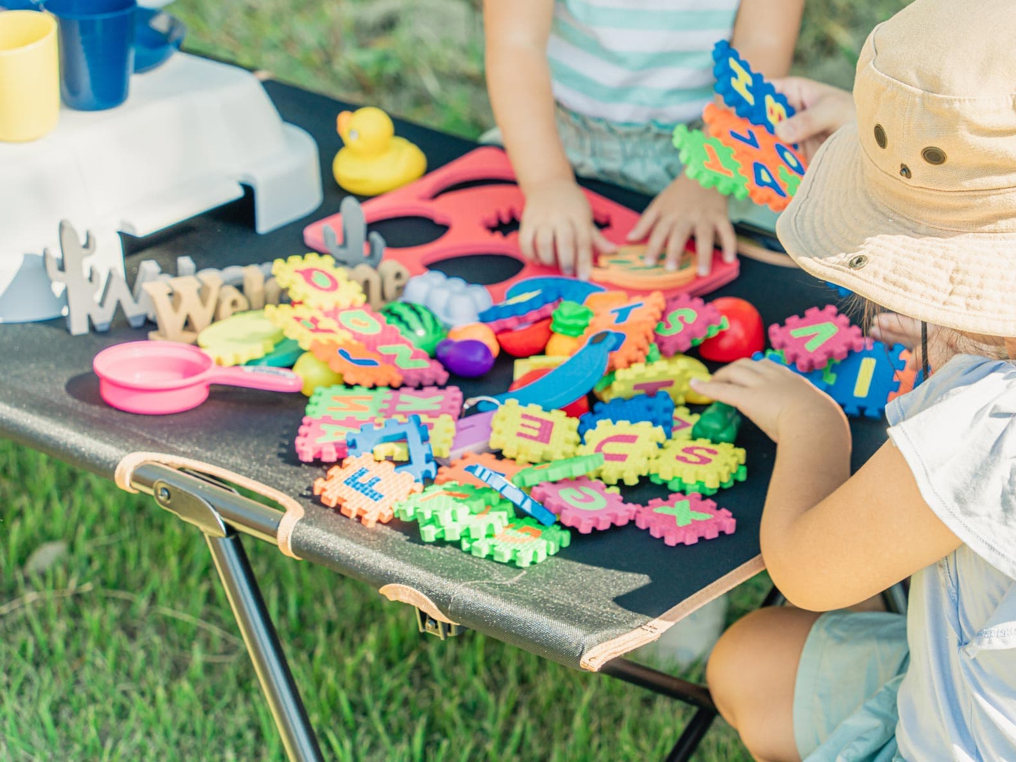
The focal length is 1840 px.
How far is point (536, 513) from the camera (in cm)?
108.0
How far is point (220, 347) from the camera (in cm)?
119.9
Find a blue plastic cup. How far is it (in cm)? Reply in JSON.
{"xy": [95, 47], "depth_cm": 129.0}
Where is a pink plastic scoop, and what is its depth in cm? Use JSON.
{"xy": [173, 378], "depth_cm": 117.6}
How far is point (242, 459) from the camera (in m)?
1.131
